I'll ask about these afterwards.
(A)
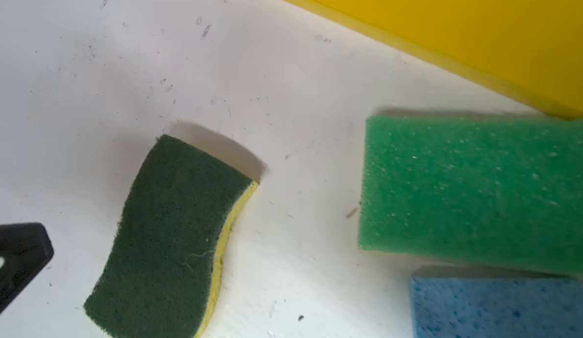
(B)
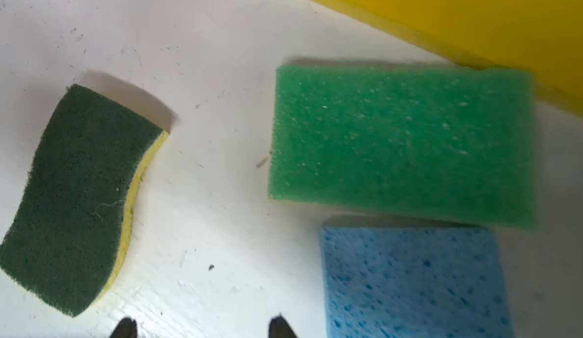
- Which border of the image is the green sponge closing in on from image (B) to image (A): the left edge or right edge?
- Right edge
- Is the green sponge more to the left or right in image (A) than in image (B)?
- Right
